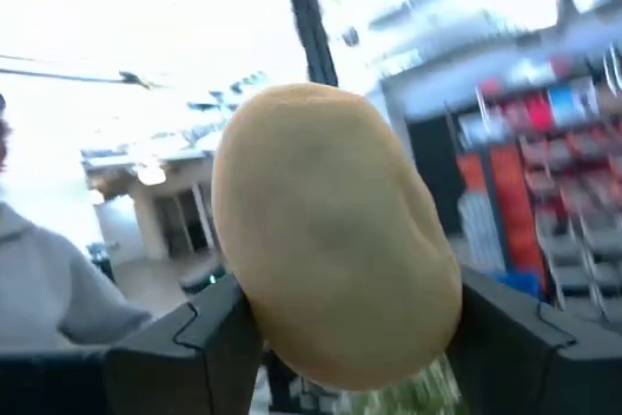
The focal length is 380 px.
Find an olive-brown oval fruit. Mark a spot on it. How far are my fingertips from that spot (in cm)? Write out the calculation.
Where the fingertips would meet: at (345, 269), depth ≈ 10.9 cm
Olive-brown oval fruit: at (335, 245), depth ≈ 7.6 cm
Ahead = object depth - fingertip depth = 7.6 - 10.9 = -3.3 cm
Right of the fingertips ≈ -0.5 cm
Down from the fingertips ≈ -1.0 cm
Total distance = √(ahead² + right² + down²) = √((-3.3)² + (-0.5)² + (-1.0)²) = 3.5 cm
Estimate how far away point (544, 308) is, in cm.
7.0
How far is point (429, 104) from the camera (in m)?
3.077
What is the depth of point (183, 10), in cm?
322.5
